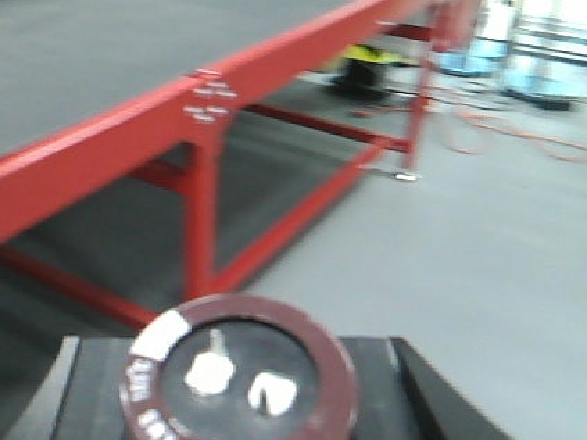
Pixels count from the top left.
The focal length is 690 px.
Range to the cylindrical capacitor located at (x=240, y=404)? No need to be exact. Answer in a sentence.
From where the picture was taken, the cylindrical capacitor located at (x=240, y=404) is about 9 centimeters away.
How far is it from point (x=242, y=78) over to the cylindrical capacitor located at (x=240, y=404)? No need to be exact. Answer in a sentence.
The 3D distance between point (x=242, y=78) and the cylindrical capacitor located at (x=240, y=404) comes to 94 centimeters.
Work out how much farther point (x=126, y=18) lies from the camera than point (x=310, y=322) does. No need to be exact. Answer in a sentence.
The depth of point (x=126, y=18) exceeds that of point (x=310, y=322) by 95 centimeters.
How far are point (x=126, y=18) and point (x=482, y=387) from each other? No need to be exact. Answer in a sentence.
The 3D distance between point (x=126, y=18) and point (x=482, y=387) comes to 123 centimeters.
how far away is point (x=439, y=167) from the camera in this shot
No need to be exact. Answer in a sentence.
Point (x=439, y=167) sits 276 centimeters from the camera.
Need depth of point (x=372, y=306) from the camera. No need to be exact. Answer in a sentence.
The depth of point (x=372, y=306) is 200 centimeters.
